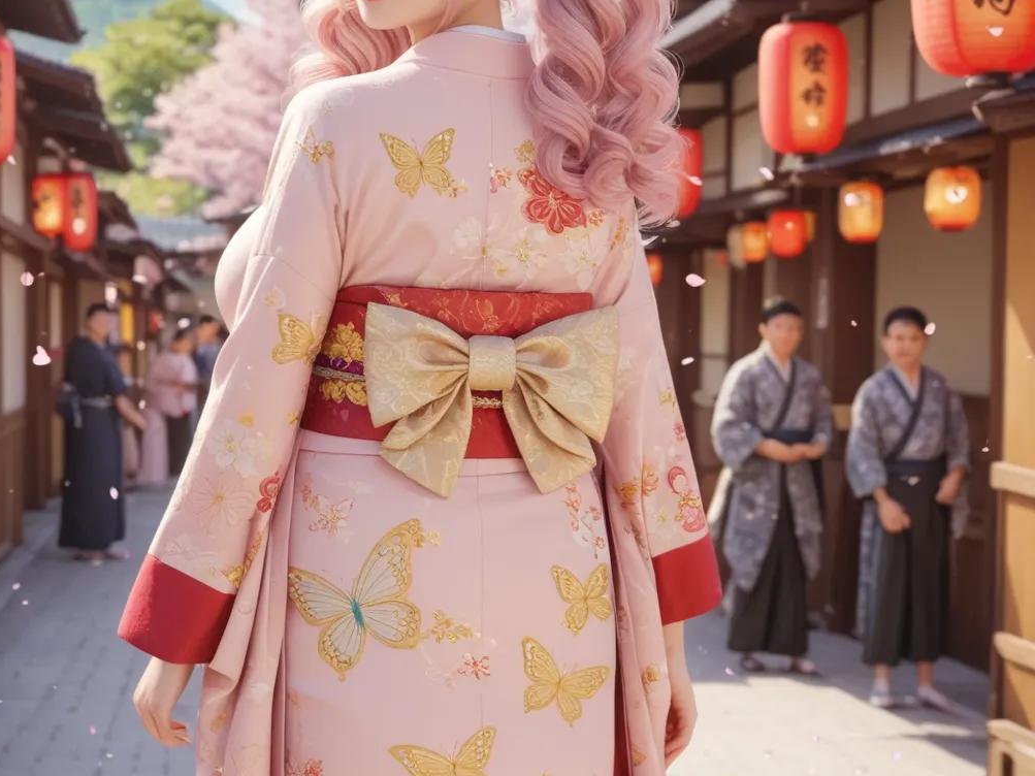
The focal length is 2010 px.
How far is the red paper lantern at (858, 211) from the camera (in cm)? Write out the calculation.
Edges: (862, 179), (861, 243)
Real size ~ 37.5 cm
Size in the image = sqrt((862 - 861)**2 + (243 - 179)**2) = 64 px
Depth = focal length * real size / size in the image = 2010 * 37.5 / 64 = 1177.7 cm
